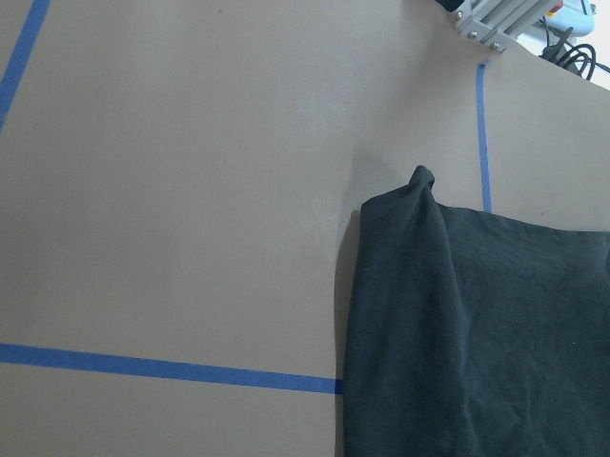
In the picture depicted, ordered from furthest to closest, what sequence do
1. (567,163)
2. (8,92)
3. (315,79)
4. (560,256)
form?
(567,163), (560,256), (315,79), (8,92)

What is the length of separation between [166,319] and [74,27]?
218mm

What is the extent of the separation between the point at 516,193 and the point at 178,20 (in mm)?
353

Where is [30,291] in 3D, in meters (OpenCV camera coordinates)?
(-0.159, 0.035, 0.255)

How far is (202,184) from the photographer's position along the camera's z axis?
317 mm

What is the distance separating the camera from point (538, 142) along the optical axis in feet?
1.599

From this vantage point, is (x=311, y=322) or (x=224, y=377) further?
(x=311, y=322)

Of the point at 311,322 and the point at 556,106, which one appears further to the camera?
the point at 556,106

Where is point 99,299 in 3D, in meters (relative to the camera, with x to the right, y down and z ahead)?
(-0.125, 0.041, 0.268)

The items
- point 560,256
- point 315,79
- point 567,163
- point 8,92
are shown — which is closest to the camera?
point 8,92

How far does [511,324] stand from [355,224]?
16.3 centimetres

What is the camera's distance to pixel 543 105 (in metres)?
0.512

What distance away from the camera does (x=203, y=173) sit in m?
0.319

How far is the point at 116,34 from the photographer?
32.6 cm

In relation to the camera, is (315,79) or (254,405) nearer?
(254,405)

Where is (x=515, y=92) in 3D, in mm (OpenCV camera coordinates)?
(235, -156, 497)

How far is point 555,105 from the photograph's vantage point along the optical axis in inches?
20.50

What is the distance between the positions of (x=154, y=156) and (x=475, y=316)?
0.920 ft

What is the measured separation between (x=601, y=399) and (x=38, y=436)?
0.444 metres

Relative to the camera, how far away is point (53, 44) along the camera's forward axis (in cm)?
30.4

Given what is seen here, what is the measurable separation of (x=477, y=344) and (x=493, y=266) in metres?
0.074

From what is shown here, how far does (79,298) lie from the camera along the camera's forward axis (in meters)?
0.264

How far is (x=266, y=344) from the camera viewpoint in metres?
0.300
